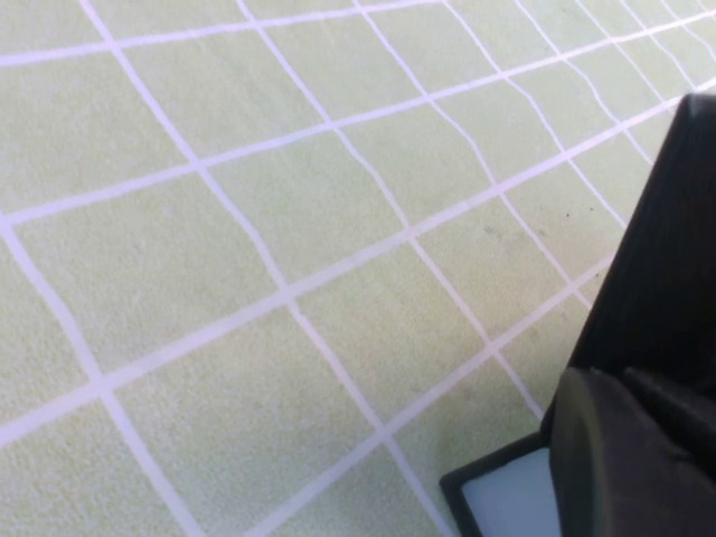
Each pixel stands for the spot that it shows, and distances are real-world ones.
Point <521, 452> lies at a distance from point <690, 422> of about 7.6 centimeters.
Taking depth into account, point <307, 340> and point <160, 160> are 5.6 centimeters apart.
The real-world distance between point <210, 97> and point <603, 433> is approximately 13.5 centimeters.
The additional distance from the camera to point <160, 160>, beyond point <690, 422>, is 7.2 centimeters.
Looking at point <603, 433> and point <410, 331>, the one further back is point <410, 331>.
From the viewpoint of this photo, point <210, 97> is 18.1 centimeters away.
